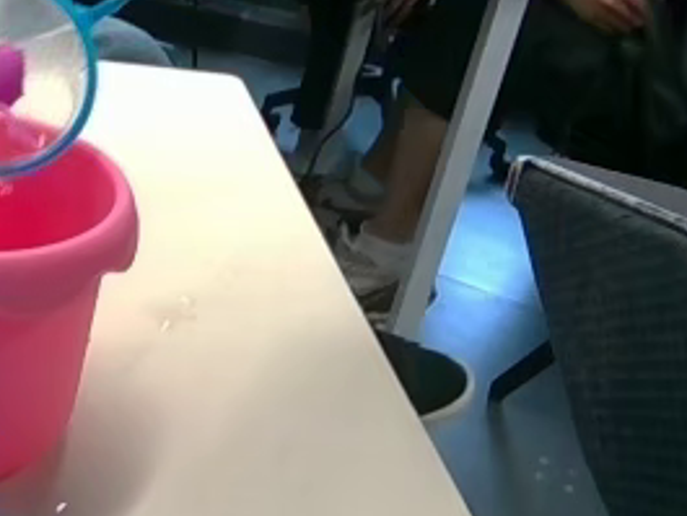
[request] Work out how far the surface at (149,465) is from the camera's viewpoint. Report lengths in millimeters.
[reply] 354 millimeters
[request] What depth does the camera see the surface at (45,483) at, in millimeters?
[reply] 333 millimeters
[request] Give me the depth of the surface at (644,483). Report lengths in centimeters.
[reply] 8.7 centimeters
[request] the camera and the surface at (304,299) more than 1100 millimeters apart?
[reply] no
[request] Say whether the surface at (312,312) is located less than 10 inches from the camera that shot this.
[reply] no
